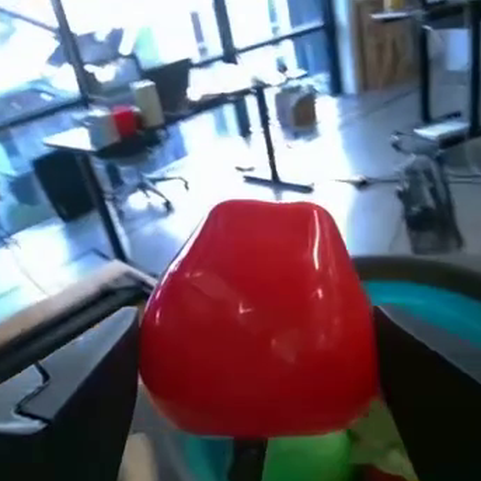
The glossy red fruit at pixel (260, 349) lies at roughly four inches from the camera.
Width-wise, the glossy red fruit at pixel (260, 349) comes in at two inches.
